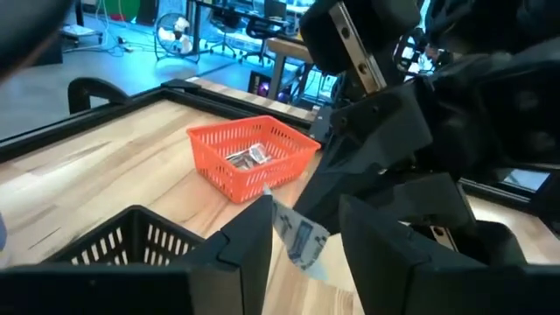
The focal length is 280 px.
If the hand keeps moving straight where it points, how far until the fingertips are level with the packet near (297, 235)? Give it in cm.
0.7

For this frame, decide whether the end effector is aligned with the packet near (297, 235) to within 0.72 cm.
no

